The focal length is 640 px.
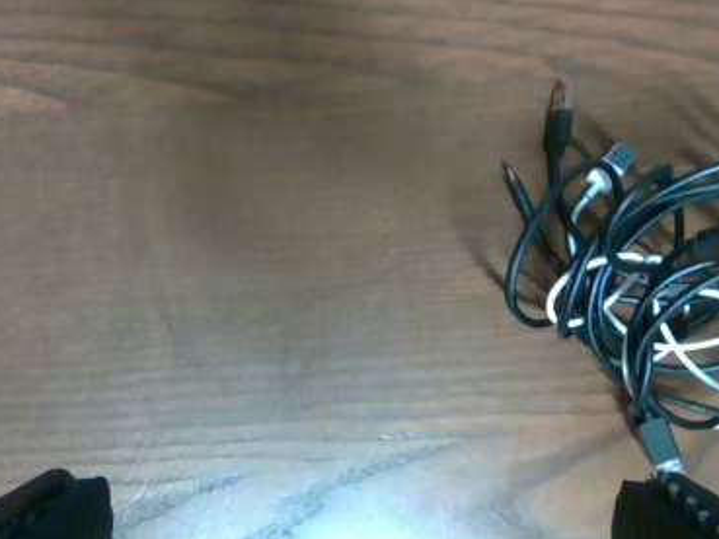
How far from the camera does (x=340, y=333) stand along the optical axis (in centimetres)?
30.8

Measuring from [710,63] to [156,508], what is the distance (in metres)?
0.368

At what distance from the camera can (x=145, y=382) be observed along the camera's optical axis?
0.969ft

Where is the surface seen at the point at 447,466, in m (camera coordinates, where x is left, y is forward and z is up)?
(-0.043, 0.310, -0.097)

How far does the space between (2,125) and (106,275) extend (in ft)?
0.279

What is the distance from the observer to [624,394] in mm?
324

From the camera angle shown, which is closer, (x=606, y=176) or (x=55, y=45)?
(x=55, y=45)

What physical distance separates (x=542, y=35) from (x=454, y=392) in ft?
0.630

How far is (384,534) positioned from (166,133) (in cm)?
22.0

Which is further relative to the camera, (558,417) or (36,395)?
(558,417)

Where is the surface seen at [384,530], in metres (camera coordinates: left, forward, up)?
(-0.012, 0.303, -0.127)

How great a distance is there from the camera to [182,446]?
29.5 centimetres

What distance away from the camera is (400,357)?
0.311 m

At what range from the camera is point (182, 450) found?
0.967 ft

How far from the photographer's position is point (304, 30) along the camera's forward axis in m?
0.319

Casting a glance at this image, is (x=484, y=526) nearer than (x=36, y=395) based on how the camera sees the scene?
No

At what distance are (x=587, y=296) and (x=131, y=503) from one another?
22.8cm

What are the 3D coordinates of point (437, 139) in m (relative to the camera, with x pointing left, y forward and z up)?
(-0.040, 0.323, 0.066)

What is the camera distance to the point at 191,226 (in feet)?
0.998

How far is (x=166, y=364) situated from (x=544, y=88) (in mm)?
237

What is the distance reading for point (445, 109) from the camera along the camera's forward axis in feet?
1.065
